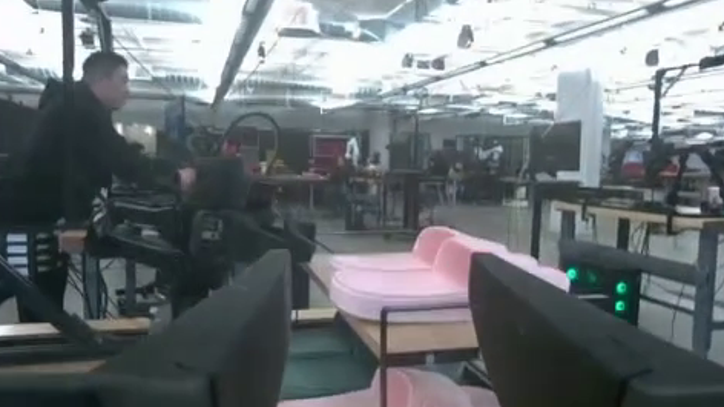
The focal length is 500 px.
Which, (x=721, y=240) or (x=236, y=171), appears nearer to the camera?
(x=236, y=171)

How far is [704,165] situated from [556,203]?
95.9 cm

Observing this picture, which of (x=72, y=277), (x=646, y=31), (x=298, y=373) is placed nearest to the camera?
(x=298, y=373)

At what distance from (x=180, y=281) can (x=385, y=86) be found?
16.433ft

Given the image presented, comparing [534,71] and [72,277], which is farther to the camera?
[534,71]

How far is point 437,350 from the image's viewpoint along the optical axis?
1.301ft

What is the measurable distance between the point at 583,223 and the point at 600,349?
13.045 ft

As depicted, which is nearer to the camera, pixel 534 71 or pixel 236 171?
pixel 236 171

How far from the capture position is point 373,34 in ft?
17.787

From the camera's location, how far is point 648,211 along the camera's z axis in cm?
335.1

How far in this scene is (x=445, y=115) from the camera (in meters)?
5.339

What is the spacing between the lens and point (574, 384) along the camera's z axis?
0.234 feet

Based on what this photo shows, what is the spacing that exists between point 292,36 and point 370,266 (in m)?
5.187

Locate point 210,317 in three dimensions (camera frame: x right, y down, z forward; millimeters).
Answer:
(-23, 17, 74)

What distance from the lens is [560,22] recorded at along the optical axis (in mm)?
5039

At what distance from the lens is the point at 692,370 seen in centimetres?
6.3

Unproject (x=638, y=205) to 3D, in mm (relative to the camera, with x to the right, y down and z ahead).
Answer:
(1871, 11, 3488)

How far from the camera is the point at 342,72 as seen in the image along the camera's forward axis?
5.481m

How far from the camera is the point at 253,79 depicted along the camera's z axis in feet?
17.541

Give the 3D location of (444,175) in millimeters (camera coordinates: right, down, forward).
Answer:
(838, -285, 5240)

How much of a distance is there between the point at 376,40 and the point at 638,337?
222.41 inches

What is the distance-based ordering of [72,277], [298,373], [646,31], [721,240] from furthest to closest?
1. [646,31]
2. [721,240]
3. [72,277]
4. [298,373]

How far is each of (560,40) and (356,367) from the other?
512.8 cm
